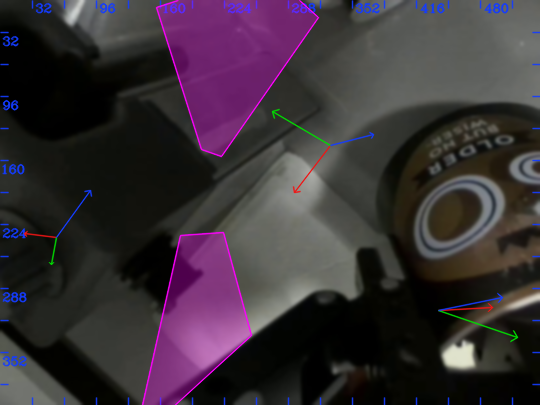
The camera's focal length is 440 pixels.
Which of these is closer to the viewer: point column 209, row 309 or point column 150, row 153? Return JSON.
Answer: {"answer": "point column 150, row 153"}
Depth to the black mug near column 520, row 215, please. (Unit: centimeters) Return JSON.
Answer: {"answer_cm": 11.4}
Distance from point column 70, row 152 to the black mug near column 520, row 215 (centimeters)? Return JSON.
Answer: {"answer_cm": 12.5}
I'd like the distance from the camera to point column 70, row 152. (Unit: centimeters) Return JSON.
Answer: {"answer_cm": 12.9}
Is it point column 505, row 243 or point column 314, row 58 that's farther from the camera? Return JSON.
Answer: {"answer": "point column 314, row 58"}
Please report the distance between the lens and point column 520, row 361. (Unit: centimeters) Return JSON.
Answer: {"answer_cm": 8.4}
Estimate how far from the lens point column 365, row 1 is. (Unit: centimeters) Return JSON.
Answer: {"answer_cm": 12.9}
